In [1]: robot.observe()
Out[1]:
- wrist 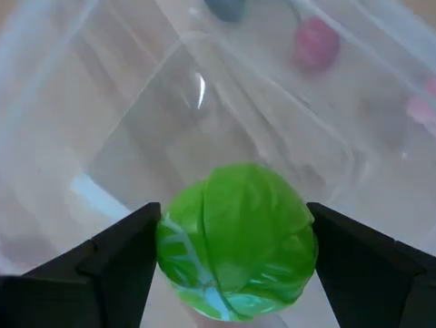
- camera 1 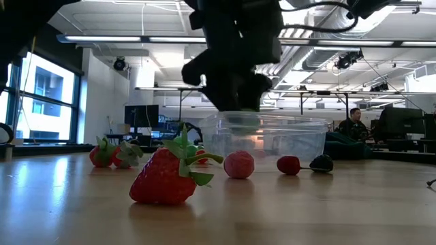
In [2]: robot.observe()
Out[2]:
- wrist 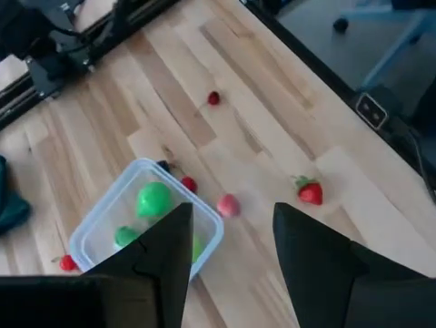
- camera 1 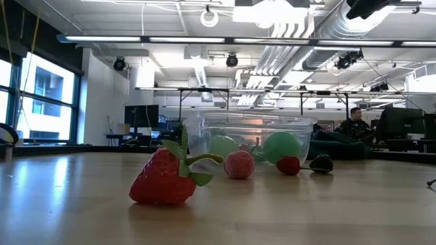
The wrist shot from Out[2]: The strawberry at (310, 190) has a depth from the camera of 15.4 inches.
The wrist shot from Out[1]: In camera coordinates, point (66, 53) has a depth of 6.4 inches.
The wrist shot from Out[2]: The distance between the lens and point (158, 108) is 20.5 inches.
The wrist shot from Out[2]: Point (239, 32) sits 21.1 inches from the camera.
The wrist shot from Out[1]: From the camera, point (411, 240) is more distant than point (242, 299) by 3.1 inches.
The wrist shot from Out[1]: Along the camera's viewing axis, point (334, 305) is 3.5 inches out.
